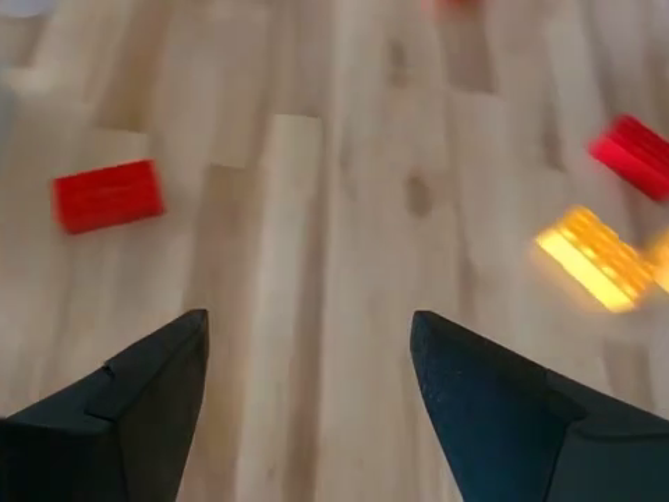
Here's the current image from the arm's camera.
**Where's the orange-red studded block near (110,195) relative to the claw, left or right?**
left

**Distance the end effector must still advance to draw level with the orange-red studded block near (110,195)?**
17.4 cm

